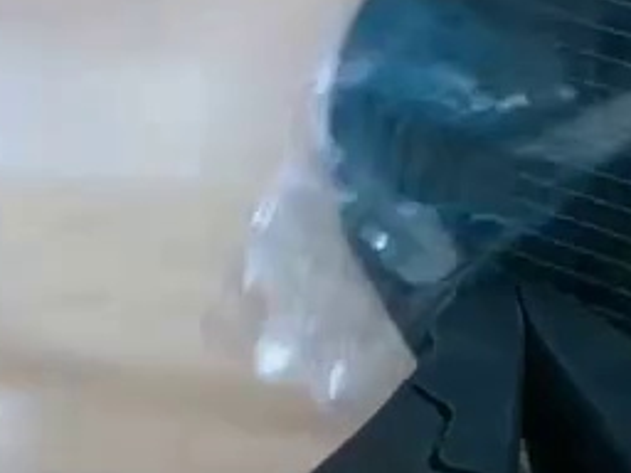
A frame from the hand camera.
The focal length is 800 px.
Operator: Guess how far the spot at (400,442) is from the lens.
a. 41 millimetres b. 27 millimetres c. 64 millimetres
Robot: c.
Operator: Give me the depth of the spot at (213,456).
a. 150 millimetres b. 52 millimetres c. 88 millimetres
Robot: a.
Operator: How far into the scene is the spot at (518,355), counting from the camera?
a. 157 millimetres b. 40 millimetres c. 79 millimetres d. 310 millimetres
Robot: c.
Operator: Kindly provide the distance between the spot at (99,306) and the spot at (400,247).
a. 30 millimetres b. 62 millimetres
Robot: b.
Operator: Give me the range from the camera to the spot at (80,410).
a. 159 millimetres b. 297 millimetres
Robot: a.
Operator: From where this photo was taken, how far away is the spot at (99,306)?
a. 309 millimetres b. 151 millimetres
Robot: b.
